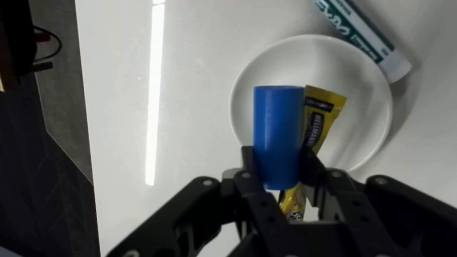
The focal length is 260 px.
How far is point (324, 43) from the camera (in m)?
0.18
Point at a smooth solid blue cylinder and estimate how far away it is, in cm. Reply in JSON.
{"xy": [278, 99], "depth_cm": 14.7}
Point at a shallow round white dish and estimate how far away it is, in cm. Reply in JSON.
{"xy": [313, 60], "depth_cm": 19.3}
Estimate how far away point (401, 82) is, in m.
0.19
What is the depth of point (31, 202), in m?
2.09
